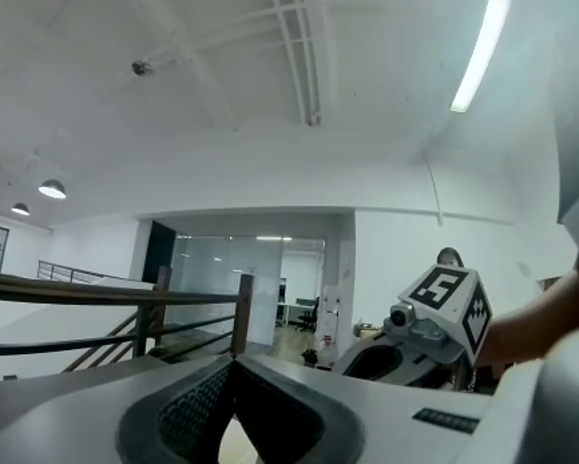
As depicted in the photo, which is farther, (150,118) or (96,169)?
(96,169)

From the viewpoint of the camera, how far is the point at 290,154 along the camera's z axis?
9.249 ft

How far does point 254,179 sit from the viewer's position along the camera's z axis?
2781 mm

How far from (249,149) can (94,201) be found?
3.846 metres

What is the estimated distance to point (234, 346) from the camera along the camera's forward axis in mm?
2029

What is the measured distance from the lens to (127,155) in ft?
11.055

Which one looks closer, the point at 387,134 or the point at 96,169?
the point at 387,134

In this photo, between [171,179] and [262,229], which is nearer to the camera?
[171,179]

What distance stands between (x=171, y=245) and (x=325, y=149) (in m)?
3.919

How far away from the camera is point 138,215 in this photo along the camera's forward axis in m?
3.075

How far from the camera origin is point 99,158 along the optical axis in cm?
319.6

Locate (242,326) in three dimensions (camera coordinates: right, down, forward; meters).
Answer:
(-0.530, 1.156, 2.229)

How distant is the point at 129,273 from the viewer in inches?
113.59

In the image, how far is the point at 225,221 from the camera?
3.941m

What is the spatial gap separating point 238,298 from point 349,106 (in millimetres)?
2904

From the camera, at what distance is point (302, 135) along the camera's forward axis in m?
2.879

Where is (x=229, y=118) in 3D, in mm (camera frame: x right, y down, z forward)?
(-831, -1770, 2829)

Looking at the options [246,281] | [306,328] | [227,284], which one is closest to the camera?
[246,281]

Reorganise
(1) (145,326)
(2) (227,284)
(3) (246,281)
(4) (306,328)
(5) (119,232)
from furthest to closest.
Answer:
(4) (306,328) > (2) (227,284) > (5) (119,232) > (3) (246,281) > (1) (145,326)

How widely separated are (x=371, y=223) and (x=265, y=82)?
2213 mm

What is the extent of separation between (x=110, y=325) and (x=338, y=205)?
321.6cm

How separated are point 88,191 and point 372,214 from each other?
5.911 meters

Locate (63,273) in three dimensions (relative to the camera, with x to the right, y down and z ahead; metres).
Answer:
(-5.778, 0.939, 3.072)
